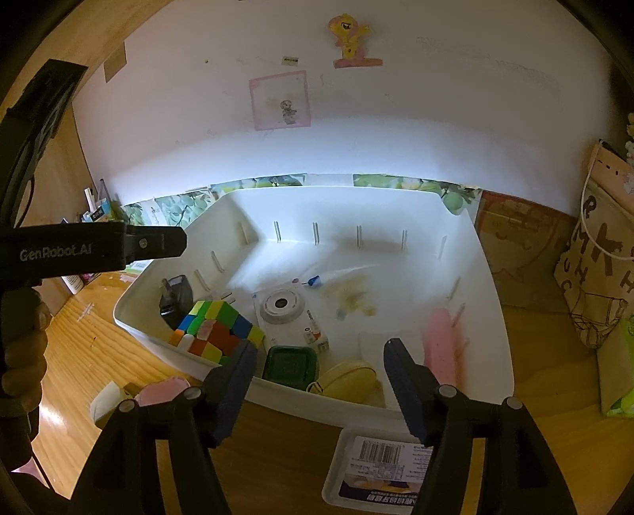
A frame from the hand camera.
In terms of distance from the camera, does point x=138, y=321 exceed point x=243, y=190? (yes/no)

No.

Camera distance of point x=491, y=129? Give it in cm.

17.8

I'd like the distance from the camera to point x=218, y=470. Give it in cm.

14.2

